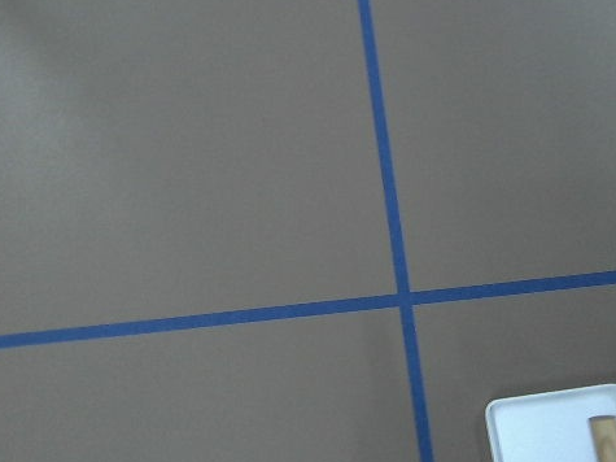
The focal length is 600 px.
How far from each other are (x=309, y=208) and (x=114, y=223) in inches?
6.08

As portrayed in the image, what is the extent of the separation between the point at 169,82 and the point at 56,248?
0.16 meters

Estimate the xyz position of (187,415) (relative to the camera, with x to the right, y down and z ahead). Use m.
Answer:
(-0.090, 0.138, 0.457)

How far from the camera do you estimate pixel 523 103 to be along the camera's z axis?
48.9cm

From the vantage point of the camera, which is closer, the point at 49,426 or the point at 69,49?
the point at 49,426

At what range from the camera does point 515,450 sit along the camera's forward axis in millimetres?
440

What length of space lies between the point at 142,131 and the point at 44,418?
0.762 ft

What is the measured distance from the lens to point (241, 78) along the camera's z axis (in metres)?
0.50

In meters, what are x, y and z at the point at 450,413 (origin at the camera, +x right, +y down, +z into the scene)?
(0.107, 0.136, 0.448)

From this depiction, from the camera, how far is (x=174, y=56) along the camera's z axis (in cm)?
51.0

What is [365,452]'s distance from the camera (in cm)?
44.6

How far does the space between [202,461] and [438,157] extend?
0.29m

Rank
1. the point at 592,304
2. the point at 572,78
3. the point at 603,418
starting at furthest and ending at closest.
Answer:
the point at 572,78
the point at 592,304
the point at 603,418

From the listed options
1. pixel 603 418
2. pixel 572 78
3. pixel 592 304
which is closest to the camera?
pixel 603 418

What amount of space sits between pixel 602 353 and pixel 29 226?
0.46 m

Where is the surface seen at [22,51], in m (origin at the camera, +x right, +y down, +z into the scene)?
(-0.239, -0.151, 0.517)

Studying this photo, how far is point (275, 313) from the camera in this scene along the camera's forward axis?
0.47 m

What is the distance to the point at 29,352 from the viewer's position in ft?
1.54

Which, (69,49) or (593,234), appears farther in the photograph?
(69,49)

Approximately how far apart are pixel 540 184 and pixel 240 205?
0.790ft

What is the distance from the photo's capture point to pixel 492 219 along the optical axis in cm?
47.3

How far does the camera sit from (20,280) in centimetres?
48.1
